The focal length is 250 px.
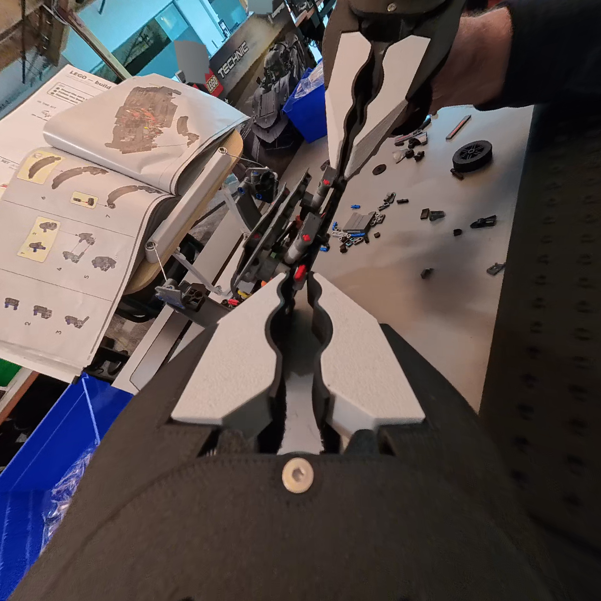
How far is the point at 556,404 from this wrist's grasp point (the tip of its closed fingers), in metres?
0.189

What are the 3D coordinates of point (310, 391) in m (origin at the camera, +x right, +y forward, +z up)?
(0.011, 0.295, -0.106)

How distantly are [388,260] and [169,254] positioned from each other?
302 mm

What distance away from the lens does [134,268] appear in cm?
32.8

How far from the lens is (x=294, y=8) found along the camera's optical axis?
92.32 inches

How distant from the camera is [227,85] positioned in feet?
1.742

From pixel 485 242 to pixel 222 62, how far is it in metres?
0.610

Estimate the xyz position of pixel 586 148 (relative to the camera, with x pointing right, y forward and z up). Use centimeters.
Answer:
(27.5, 24.2, 14.6)

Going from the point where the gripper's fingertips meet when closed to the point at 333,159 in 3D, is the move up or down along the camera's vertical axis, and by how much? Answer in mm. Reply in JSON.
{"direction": "up", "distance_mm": 88}

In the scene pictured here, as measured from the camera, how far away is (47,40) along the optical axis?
14.995 feet

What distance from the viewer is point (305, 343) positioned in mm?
336

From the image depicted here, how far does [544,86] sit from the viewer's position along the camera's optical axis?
0.252 metres

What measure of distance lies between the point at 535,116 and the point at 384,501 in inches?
18.09

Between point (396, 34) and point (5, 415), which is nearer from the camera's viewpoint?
point (396, 34)

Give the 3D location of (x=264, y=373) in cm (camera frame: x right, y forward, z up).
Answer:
(-1.1, 7.5, -2.2)

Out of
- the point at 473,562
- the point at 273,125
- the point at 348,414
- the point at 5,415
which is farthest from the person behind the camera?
the point at 5,415

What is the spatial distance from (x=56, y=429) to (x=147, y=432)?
0.571 metres

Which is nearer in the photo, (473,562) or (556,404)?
(473,562)

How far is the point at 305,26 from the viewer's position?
251.0 cm

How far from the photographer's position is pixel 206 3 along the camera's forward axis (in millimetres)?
4812

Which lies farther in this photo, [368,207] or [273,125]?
[273,125]

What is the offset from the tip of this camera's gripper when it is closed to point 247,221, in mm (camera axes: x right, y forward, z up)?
(-48, 78, 56)

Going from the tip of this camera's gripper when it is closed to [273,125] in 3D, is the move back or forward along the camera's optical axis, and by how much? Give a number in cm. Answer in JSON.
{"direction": "forward", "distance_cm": 48.3}

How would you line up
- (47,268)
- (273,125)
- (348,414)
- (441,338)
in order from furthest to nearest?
(273,125) > (47,268) > (441,338) > (348,414)

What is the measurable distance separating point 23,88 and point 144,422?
7782 mm

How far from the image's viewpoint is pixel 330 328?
9.3 centimetres

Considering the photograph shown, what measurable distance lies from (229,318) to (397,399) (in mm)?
64
